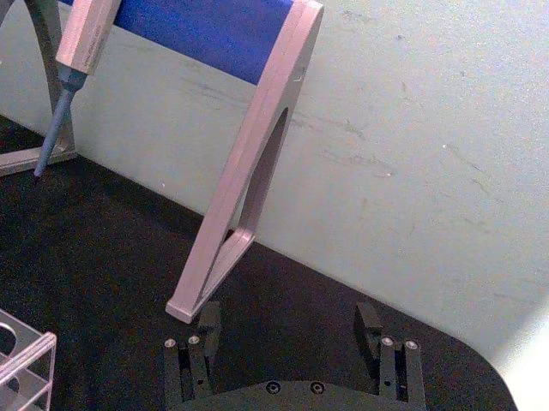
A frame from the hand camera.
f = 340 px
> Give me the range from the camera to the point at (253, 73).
about 26.1 centimeters
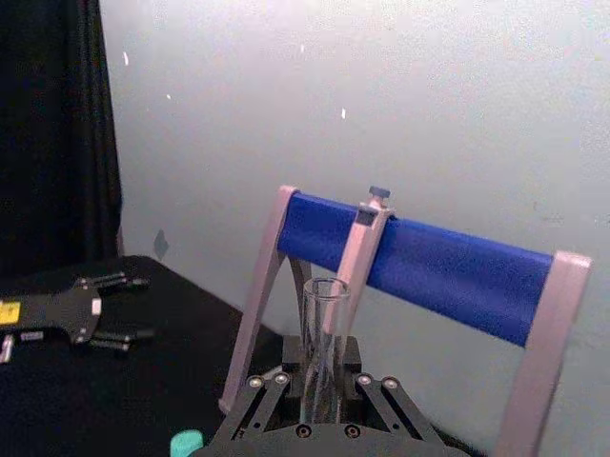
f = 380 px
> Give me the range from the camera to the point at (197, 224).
about 75.8 centimeters
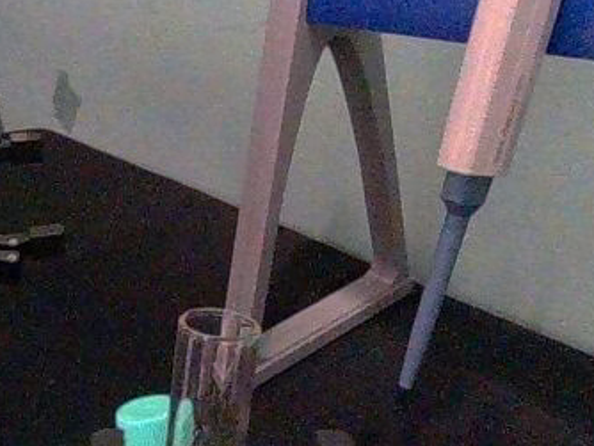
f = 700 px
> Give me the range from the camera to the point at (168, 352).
about 44.0 centimeters
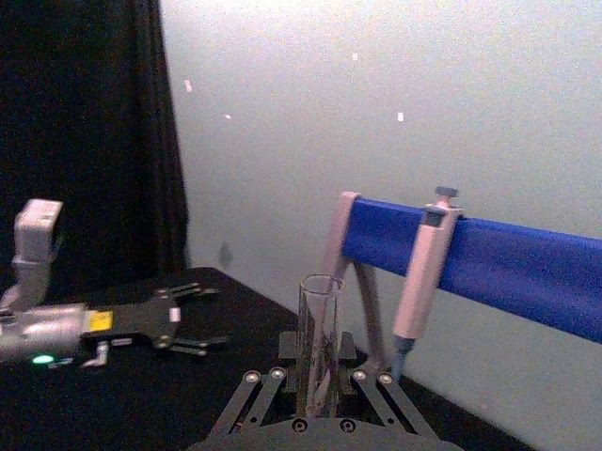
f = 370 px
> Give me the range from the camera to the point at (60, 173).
about 85.3 centimeters
